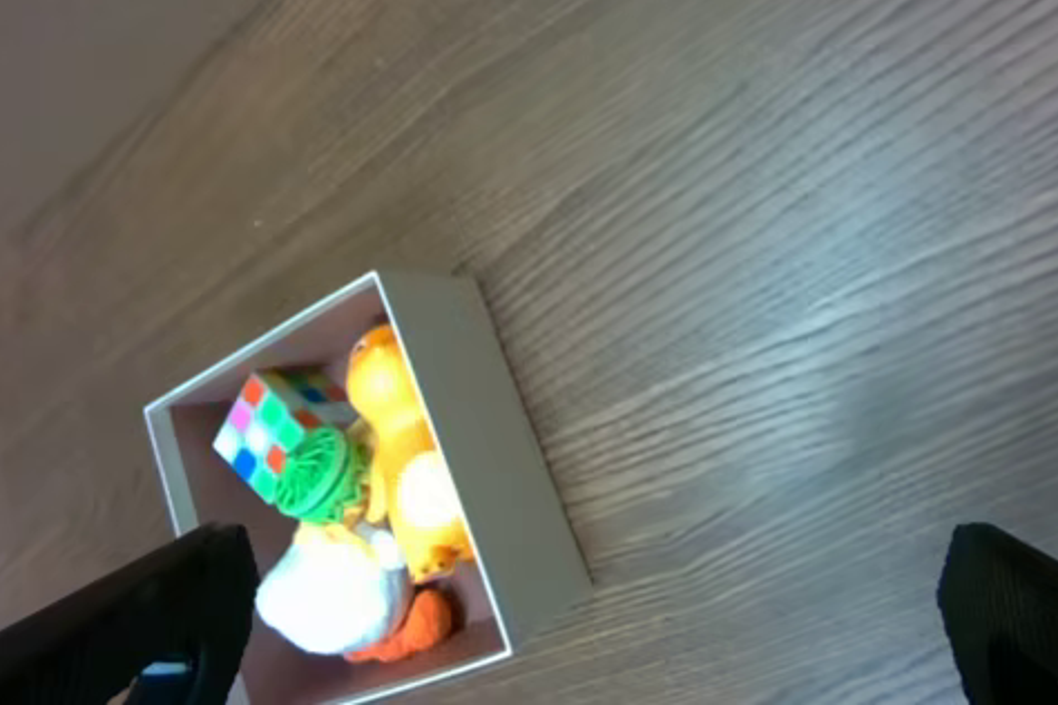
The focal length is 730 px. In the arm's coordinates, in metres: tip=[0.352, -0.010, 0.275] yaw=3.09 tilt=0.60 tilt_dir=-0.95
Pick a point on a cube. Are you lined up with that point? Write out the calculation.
Cube: at (293, 402)
Spot straight below the gripper: (816, 387)
Error right in the image: about -0.294 m
Error up in the image: about -0.018 m
Image right, in the arm's axes = (cos(yaw), sin(yaw)) = (cos(3.09), sin(3.09)) = (-0.999, 0.052)
Image up, in the arm's axes = (-sin(yaw), cos(yaw)) = (-0.052, -0.999)
Move = error right * image right + error up * image up = -0.294 * (-0.999, 0.052) + (-0.018) * (-0.052, -0.999) = (0.295, 0.003) m
New position = tip + move = (0.352, -0.010) + (0.295, 0.003) = (0.647, -0.007) m
Distance to move = sqrt(0.295^2 + 0.003^2) = 0.295 m
Lined up (within 0.02 m)? 0.295 >= 0.02, so no
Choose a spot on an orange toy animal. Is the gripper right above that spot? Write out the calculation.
Orange toy animal: at (411, 496)
Spot straight below the gripper: (816, 387)
Error right in the image: about -0.191 m
Error up in the image: about -0.059 m
Image right, in the arm's axes = (cos(yaw), sin(yaw)) = (cos(3.09), sin(3.09)) = (-0.999, 0.052)
Image up, in the arm's axes = (-sin(yaw), cos(yaw)) = (-0.052, -0.999)
Move = error right * image right + error up * image up = -0.191 * (-0.999, 0.052) + (-0.059) * (-0.052, -0.999) = (0.194, 0.049) m
New position = tip + move = (0.352, -0.010) + (0.194, 0.049) = (0.546, 0.039) m
Distance to move = sqrt(0.194^2 + 0.049^2) = 0.200 m
Lined up (within 0.02 m)? 0.200 >= 0.02, so no
